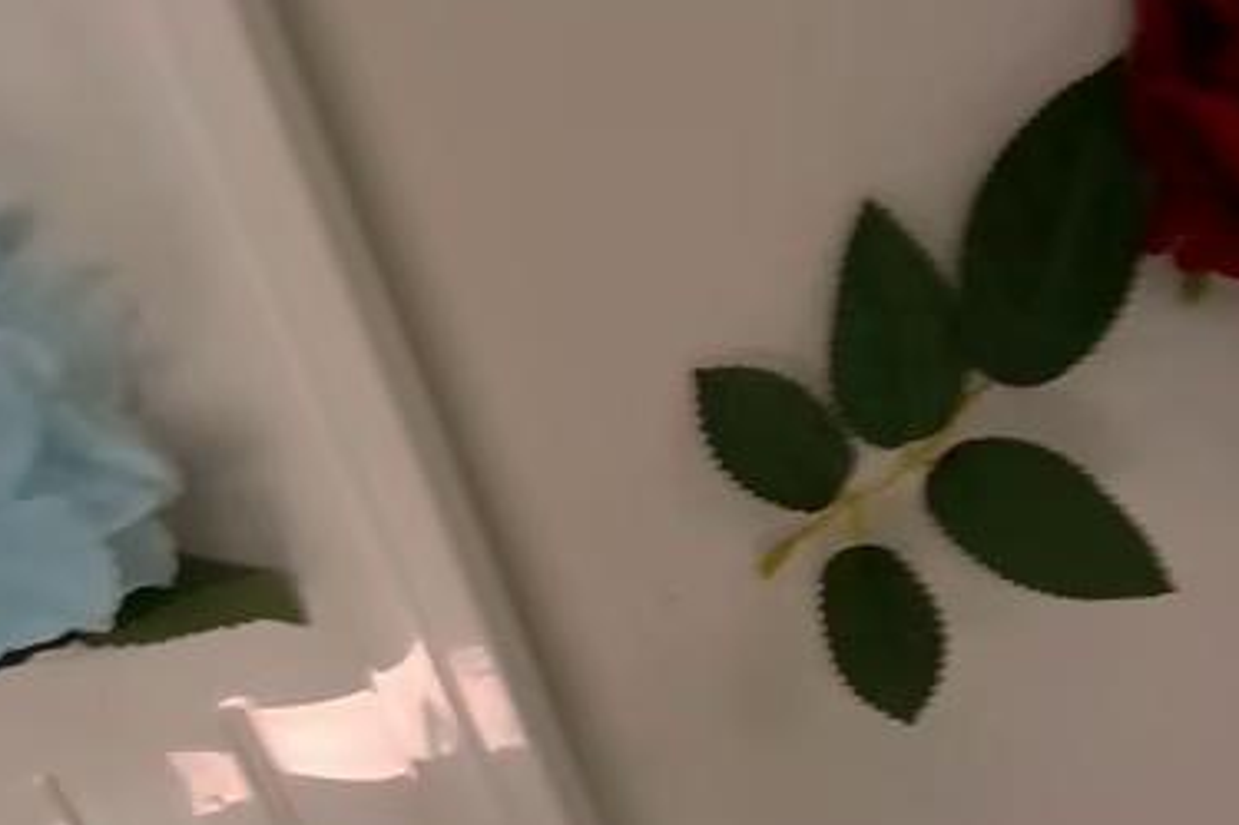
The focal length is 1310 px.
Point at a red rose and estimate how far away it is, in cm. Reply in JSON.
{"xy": [1220, 54], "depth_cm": 27.0}
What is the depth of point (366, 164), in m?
0.286
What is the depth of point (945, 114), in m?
0.293
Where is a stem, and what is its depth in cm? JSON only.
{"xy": [856, 501], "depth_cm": 31.8}
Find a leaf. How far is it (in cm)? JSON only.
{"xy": [1015, 508], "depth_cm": 30.6}
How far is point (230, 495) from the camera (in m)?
0.301
